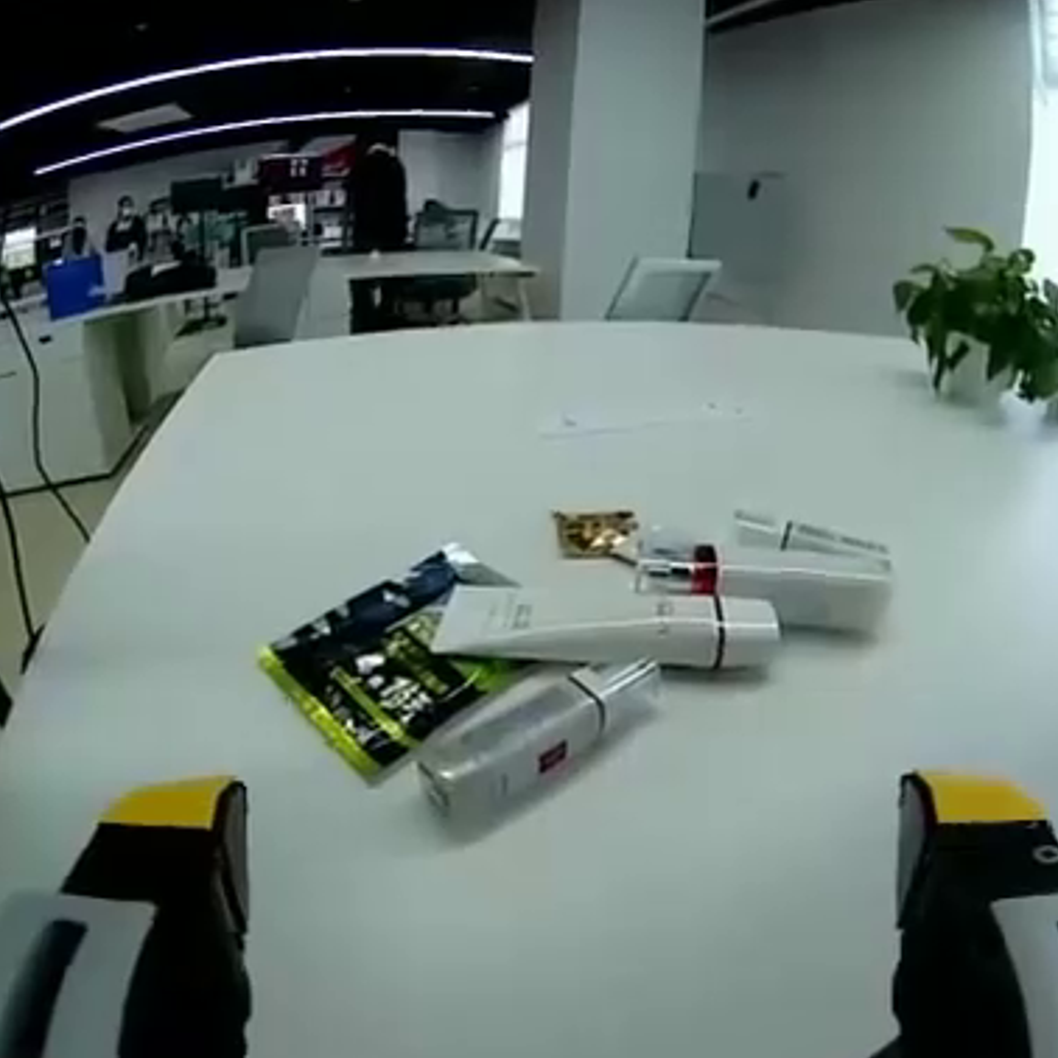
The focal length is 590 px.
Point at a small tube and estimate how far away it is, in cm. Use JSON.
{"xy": [530, 743], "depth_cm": 24.2}
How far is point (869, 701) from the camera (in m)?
0.30
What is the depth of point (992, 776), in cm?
23.7
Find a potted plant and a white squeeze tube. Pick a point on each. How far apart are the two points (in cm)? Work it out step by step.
Potted plant: at (989, 306), depth ~ 79.9 cm
White squeeze tube: at (485, 622), depth ~ 32.5 cm
Gap across the image ~ 89.1 cm
Depth gap = 79.9 - 32.5 = 47.4 cm
Total distance = sqrt(gap across the image**2 + depth gap**2) = sqrt(89.1**2 + 47.4**2) = 100.9 cm
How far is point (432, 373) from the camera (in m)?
0.81
